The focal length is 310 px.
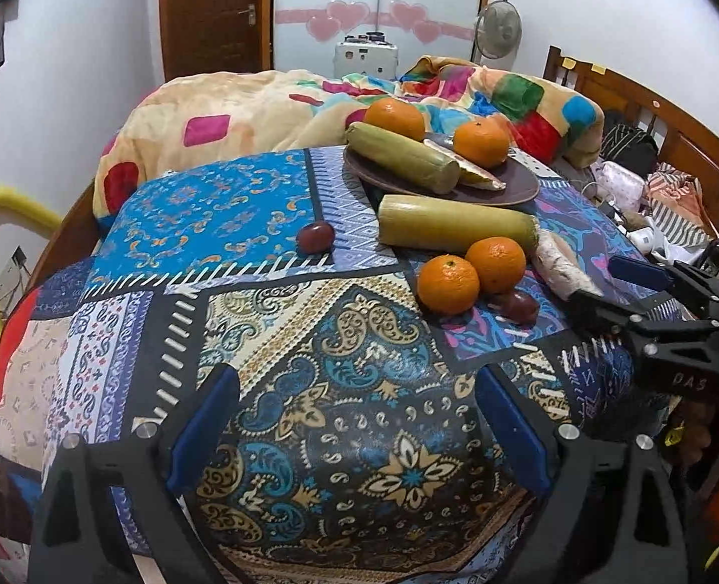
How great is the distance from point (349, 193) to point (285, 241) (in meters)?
0.083

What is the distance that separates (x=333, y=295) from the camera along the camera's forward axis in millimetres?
170

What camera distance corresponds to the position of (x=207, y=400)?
0.269 feet

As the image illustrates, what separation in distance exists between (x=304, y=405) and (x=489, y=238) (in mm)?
137

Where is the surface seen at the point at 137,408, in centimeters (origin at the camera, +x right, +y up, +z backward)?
(-10.6, -5.7, -11.1)

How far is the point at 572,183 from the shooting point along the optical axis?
63.7 cm

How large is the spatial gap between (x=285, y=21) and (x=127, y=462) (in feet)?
7.223

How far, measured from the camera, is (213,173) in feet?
0.920

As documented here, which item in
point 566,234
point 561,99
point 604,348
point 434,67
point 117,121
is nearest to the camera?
point 604,348

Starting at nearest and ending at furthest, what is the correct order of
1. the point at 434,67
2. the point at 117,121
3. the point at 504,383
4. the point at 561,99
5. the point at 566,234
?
1. the point at 504,383
2. the point at 566,234
3. the point at 561,99
4. the point at 434,67
5. the point at 117,121

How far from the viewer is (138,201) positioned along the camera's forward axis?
25.6 cm

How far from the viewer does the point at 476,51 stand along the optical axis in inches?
55.10

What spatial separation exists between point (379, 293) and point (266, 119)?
48.5 centimetres

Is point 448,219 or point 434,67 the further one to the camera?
point 434,67

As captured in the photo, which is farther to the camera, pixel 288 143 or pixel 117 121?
pixel 117 121

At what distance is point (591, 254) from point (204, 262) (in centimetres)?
31.6

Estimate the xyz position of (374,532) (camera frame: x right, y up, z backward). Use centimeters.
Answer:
(0.6, -10.2, -10.0)

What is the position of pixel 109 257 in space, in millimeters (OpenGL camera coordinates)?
(-208, 27, -192)

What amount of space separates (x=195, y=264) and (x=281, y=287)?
6.8 centimetres

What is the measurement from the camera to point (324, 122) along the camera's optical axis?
467 millimetres

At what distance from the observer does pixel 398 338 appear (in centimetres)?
15.2

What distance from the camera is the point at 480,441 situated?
112 mm

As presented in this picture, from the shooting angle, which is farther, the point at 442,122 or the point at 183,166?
the point at 442,122
